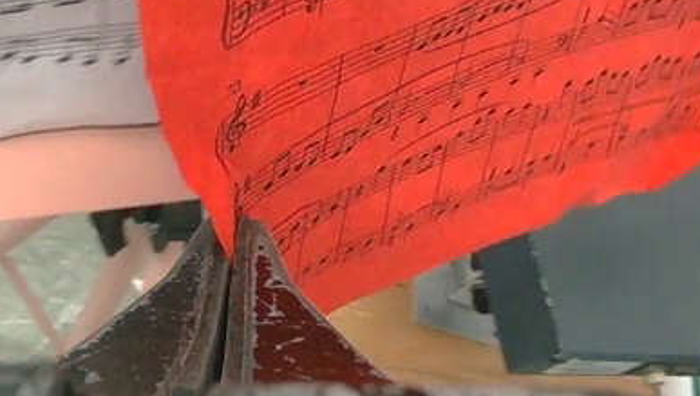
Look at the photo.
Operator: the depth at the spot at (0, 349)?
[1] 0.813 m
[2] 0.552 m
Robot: 2
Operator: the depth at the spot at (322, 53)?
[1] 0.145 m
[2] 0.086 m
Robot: 1
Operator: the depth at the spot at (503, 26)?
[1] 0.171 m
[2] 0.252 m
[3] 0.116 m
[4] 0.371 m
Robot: 1
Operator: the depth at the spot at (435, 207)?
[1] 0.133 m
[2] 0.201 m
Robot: 2
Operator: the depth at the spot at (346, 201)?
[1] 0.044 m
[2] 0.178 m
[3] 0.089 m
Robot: 2
